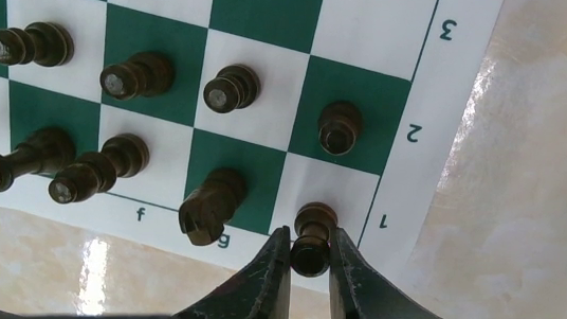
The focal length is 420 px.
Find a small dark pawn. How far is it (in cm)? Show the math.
Pixel: (122, 158)
Endpoints: (88, 153), (108, 189)
Size in the image = √((108 − 88)² + (189 − 153)²) = 41 px
True size ≈ 1.4 cm
Distance = focal length × true size ÷ size in the image = 420 × 1.4 ÷ 41 = 14.3 cm
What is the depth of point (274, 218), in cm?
17.0
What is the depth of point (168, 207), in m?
0.17
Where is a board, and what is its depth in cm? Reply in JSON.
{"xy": [370, 15], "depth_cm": 14.0}
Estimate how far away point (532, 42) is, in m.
0.14
